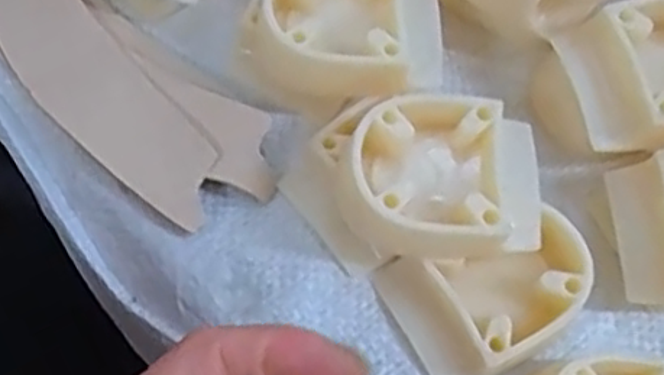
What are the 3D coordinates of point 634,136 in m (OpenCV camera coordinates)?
(0.098, -0.017, 0.276)

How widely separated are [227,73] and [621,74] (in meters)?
0.136

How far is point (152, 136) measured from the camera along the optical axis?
283mm

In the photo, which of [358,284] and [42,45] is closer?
[358,284]

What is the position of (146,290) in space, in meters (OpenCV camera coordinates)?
(-0.064, 0.036, 0.285)

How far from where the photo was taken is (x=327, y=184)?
278 mm

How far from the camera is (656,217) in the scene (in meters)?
0.270

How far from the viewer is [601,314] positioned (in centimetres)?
28.0

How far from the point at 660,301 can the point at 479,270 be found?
56 mm

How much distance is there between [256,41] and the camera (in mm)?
296

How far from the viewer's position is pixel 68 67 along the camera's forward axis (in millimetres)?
301

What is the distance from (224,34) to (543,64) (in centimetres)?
12.0

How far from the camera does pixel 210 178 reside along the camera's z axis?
279mm

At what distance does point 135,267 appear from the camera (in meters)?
0.285

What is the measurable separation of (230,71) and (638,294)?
0.159m

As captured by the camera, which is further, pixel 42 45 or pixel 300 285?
pixel 42 45

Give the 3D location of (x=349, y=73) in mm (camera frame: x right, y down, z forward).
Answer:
(6, -38, 273)

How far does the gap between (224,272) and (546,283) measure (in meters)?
0.103

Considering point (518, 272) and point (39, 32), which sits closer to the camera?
point (518, 272)

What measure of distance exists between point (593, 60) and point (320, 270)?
11.6 centimetres

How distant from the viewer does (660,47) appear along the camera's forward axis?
11.47 inches
